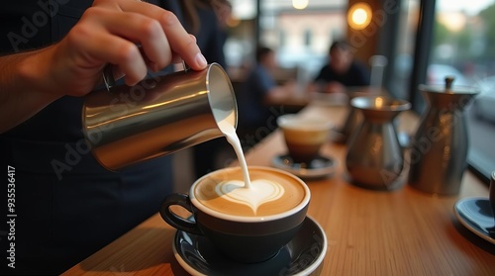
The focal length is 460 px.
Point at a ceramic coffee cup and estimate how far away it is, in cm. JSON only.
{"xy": [244, 212], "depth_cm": 36.3}
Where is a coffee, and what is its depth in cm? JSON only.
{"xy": [252, 198], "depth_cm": 38.7}
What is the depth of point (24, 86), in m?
0.37
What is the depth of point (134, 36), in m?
0.33
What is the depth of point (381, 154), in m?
0.54
